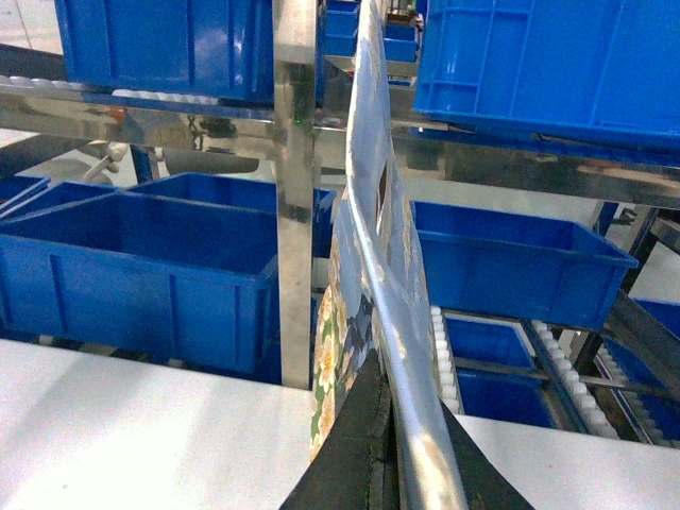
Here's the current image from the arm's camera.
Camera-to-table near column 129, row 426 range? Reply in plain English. The depth is 19.8 inches.
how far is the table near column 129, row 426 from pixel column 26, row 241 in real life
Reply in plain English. Approximately 12.8 inches.
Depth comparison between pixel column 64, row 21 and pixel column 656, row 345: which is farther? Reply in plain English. Pixel column 656, row 345 sits farther back.
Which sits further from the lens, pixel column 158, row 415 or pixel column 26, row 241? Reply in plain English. Pixel column 26, row 241 is further.
